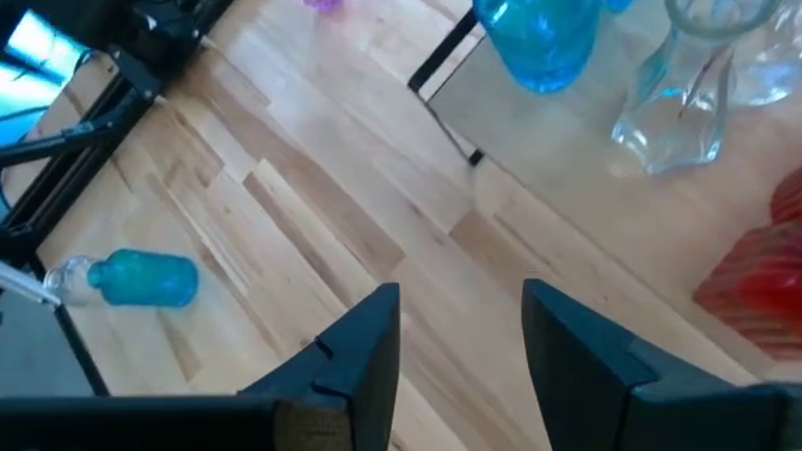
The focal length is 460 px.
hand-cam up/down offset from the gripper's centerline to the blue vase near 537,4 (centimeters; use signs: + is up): 8
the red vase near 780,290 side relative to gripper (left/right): right
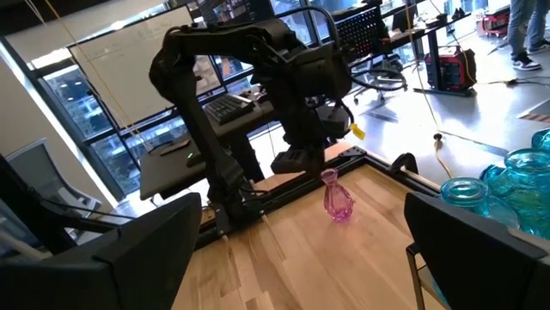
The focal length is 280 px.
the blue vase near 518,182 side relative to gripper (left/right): right
